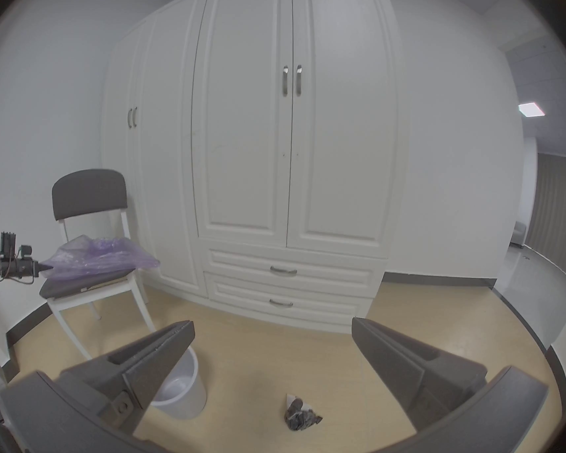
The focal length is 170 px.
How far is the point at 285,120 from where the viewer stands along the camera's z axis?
528mm

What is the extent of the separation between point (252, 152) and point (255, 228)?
0.931 ft

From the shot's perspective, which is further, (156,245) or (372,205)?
(156,245)

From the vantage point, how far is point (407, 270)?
45.36 inches

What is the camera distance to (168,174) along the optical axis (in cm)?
65.4

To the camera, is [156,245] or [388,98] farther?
[156,245]

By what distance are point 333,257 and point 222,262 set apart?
0.477 meters

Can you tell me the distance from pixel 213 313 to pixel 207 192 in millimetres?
649

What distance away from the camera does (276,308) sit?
762mm

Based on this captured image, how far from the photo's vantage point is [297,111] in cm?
51.2

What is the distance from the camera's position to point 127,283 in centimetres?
43.9

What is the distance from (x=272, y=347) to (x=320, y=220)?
59.7 cm

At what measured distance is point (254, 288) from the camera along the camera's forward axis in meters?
0.749

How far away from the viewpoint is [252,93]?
1.682 feet

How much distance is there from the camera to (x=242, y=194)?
2.065ft

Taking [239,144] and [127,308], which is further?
[127,308]

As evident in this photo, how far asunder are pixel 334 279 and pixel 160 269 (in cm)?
95.3

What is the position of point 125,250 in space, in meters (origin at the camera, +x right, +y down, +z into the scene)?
(-0.580, 0.082, 0.475)

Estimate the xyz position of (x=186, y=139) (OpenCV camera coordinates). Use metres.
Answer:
(-0.384, -0.361, 0.595)

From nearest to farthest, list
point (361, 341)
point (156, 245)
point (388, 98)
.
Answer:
point (361, 341), point (388, 98), point (156, 245)

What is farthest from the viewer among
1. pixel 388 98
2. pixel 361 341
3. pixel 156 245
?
pixel 156 245

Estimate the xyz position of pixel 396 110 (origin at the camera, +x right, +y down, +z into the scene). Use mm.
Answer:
(380, -384, 450)

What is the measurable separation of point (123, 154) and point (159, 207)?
40.5cm
